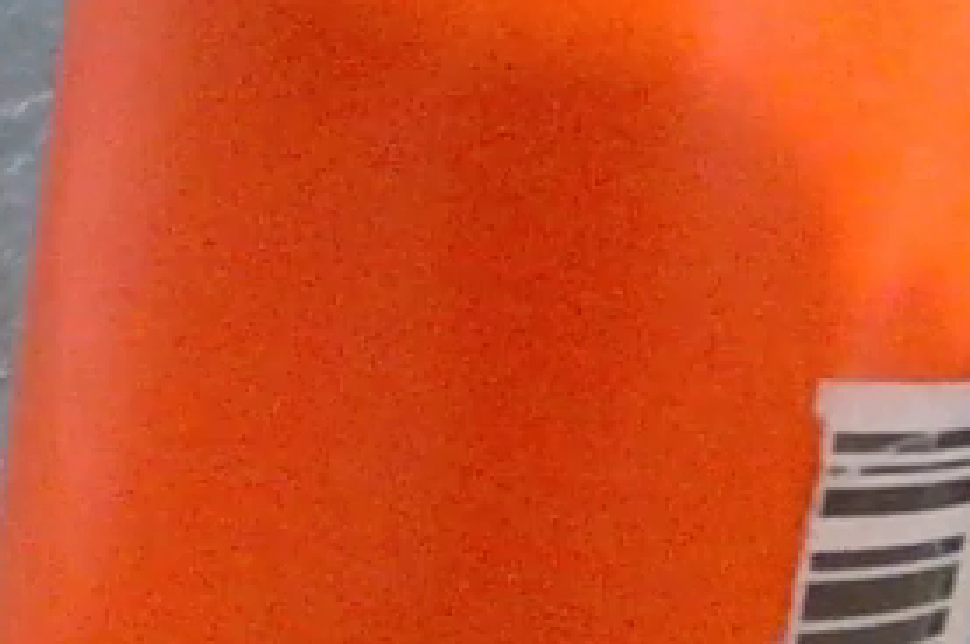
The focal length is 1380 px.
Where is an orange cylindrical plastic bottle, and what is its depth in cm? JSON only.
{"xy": [583, 57], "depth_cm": 5.1}
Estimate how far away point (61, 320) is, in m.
0.06
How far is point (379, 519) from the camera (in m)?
0.05
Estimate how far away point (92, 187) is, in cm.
6.0
